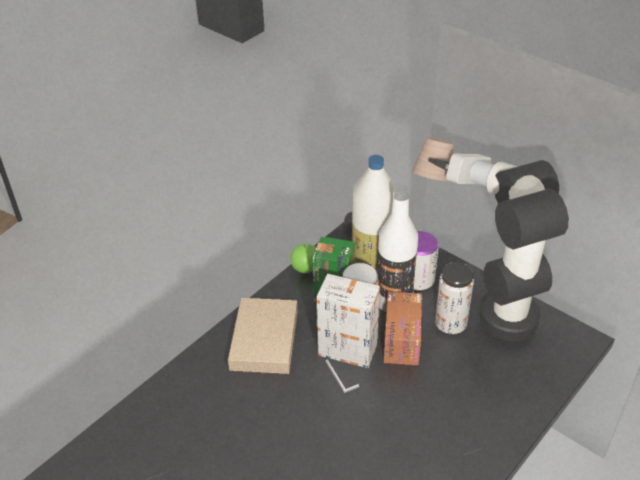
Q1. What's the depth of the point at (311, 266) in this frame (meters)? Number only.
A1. 1.75

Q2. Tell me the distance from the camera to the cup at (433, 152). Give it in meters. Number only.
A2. 1.76

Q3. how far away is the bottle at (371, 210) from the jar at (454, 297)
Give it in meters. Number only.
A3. 0.23

